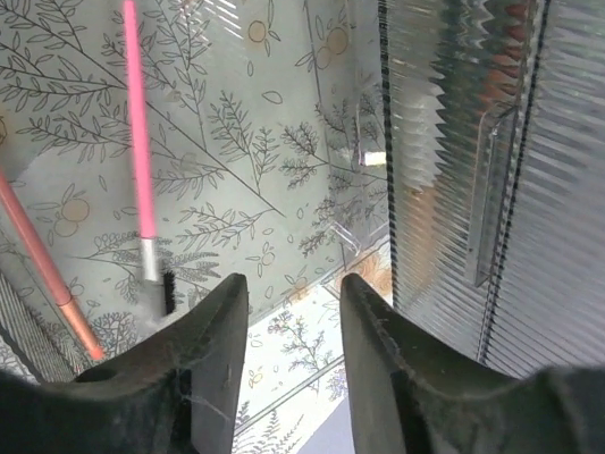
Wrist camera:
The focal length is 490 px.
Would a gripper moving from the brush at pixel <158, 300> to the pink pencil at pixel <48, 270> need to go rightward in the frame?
no

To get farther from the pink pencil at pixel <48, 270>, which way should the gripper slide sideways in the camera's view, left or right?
right

